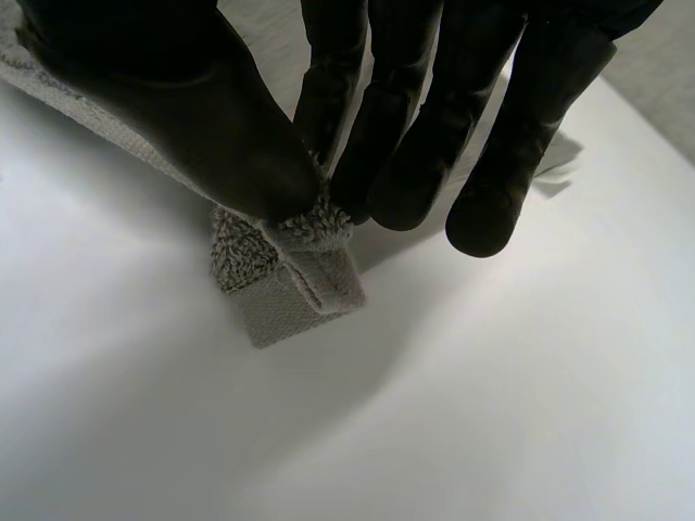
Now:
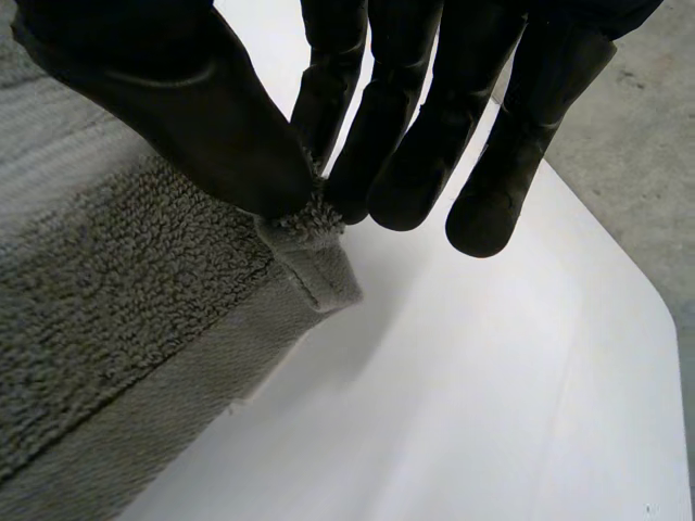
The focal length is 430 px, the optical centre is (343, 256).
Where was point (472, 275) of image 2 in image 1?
[672, 278]
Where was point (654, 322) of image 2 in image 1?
out of view
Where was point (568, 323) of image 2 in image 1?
out of view
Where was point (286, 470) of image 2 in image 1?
[582, 377]
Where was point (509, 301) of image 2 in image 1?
out of view
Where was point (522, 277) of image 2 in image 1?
out of view
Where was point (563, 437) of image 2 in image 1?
out of view
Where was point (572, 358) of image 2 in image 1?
out of view
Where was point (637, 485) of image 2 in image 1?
out of view
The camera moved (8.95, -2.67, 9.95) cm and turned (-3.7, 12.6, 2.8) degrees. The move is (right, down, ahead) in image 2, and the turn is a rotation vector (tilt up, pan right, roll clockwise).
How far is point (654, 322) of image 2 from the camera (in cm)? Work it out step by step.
Match in image 1: out of view, so can't triangulate
Depth ~ 41.7 cm
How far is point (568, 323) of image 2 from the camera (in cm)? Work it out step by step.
Match in image 1: out of view, so can't triangulate
Depth ~ 29.3 cm
